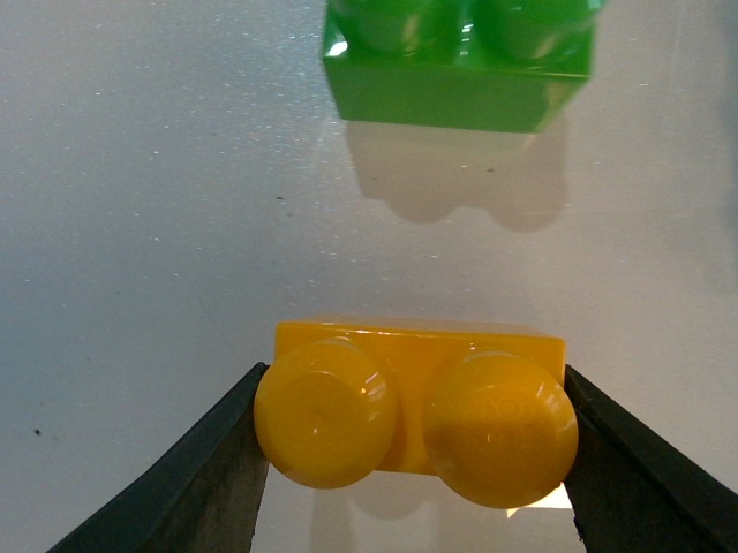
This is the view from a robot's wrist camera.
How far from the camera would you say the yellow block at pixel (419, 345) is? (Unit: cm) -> About 9.2 cm from the camera.
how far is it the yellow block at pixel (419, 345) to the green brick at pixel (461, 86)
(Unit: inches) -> Close to 2.6 in.
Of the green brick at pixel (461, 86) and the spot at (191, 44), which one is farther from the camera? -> The farther one is the spot at (191, 44).
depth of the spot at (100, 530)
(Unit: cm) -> It's 5.7 cm away.
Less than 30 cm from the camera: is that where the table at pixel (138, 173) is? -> yes
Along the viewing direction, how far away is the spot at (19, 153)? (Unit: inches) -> I'd estimate 6.0 in.
